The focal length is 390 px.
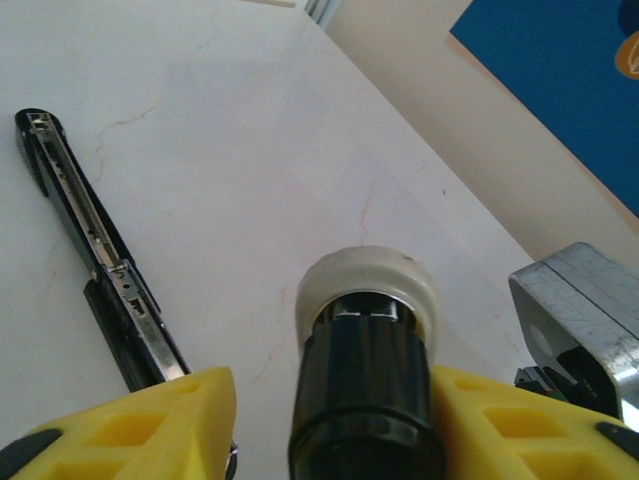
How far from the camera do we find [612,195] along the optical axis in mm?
550

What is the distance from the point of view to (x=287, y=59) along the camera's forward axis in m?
0.572

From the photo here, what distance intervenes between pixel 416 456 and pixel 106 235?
25.3cm

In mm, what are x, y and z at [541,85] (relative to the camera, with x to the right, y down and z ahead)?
(323, -224, 567)

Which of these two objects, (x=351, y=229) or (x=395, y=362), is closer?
(x=395, y=362)

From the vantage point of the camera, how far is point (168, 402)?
2.87 inches

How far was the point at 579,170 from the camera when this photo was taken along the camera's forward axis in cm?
56.7

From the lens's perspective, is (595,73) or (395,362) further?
(595,73)

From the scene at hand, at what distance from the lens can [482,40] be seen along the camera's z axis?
0.598 metres

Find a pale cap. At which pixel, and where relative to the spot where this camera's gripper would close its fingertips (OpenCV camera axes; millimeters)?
(366,285), offset (9, -24, -3)

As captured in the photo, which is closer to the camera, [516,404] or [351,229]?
[516,404]

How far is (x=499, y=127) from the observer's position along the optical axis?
24.35 inches

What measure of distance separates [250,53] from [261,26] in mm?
93

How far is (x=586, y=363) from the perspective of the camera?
93 millimetres

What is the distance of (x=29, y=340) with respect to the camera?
22.5 cm

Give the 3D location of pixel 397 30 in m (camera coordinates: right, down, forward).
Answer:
(0.135, -0.362, 0.677)

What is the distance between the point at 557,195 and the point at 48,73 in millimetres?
658

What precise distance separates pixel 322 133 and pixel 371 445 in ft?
1.555
